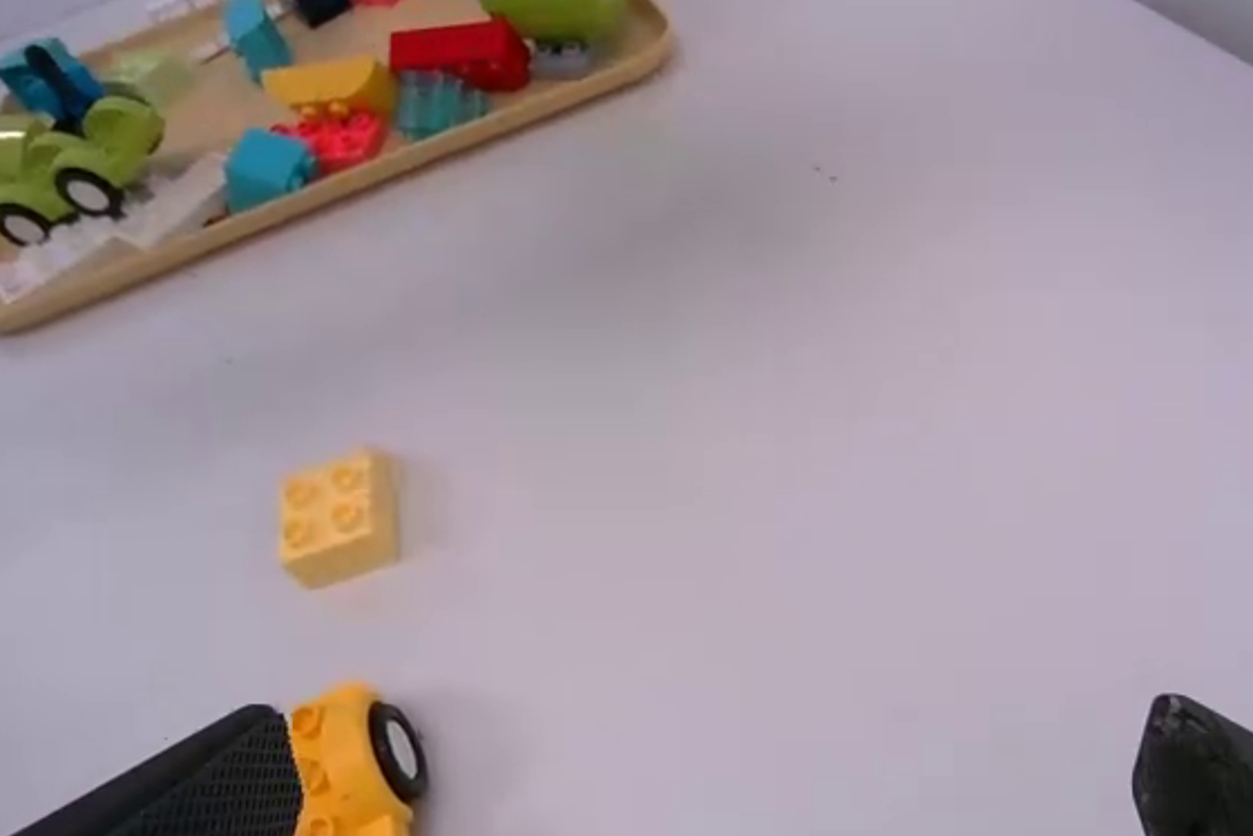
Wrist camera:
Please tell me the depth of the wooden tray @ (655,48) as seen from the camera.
Maybe 0.437 metres.
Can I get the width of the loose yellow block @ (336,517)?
Maybe 0.037 metres.
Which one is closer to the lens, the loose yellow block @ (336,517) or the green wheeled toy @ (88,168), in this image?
The loose yellow block is closest.
